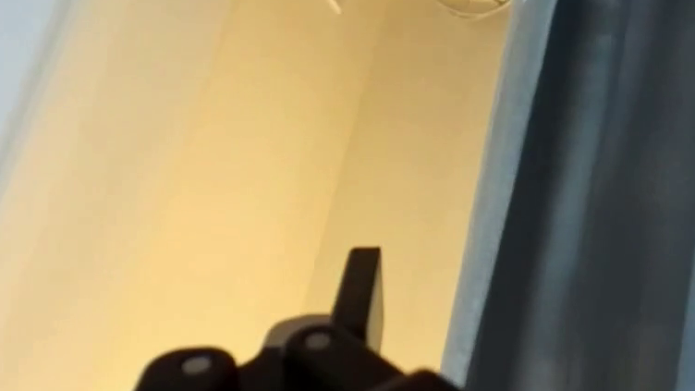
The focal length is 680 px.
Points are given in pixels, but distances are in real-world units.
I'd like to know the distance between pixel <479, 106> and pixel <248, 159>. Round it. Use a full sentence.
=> The segment joining pixel <479, 106> and pixel <248, 159> has a length of 16 in.
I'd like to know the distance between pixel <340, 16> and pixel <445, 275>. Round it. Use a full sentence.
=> The segment joining pixel <340, 16> and pixel <445, 275> has a length of 15 in.
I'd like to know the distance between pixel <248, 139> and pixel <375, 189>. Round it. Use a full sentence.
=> The segment joining pixel <248, 139> and pixel <375, 189> has a length of 11 in.
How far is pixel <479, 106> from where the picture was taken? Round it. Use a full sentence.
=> Seen from the camera, pixel <479, 106> lies at a depth of 40 in.
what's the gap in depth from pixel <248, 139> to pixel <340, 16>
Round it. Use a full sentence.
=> The additional distance from the camera to pixel <340, 16>, beyond pixel <248, 139>, is 7 in.
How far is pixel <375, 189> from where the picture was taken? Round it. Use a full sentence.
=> The z-distance from the camera to pixel <375, 189> is 39 in.
